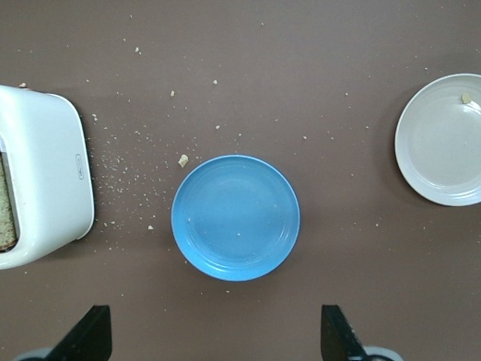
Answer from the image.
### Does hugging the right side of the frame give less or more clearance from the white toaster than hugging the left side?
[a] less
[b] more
[b] more

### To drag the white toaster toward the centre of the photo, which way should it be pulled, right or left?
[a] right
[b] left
[a] right

